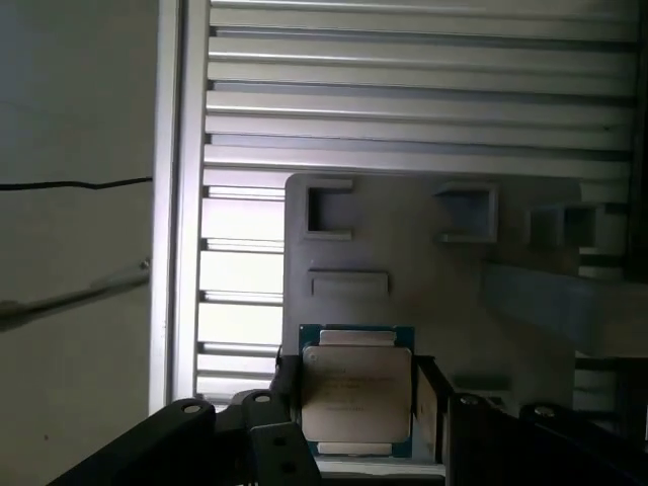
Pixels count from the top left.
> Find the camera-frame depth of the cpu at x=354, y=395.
About 156 mm
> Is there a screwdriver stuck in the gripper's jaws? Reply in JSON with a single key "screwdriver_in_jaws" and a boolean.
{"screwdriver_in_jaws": false}
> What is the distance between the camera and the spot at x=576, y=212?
About 262 mm
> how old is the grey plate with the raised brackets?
Can't tell the plate's age from a photo.
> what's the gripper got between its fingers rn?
a CPU
